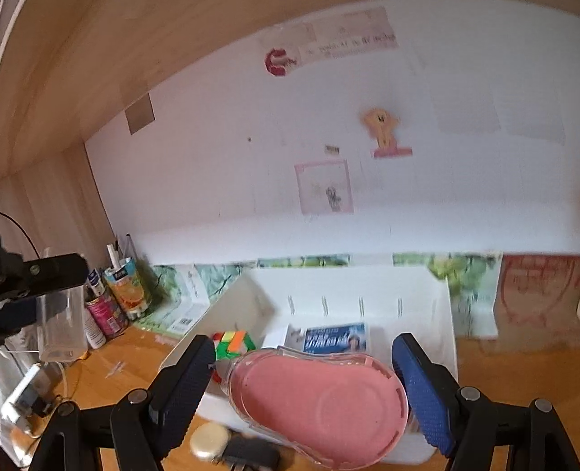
- the spot at pixel <294, 453> depth: 229mm.
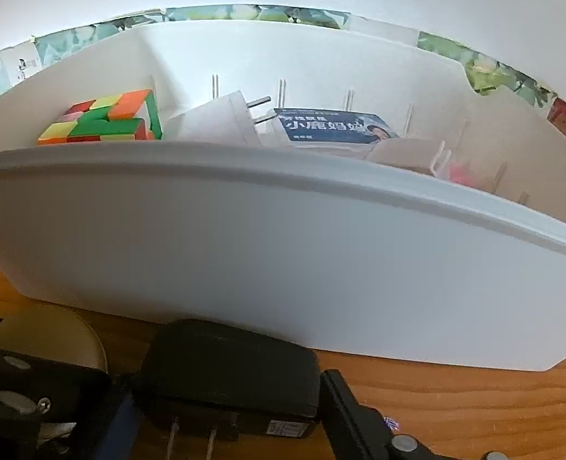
- the spot at pixel <291, 219> depth: 81mm.
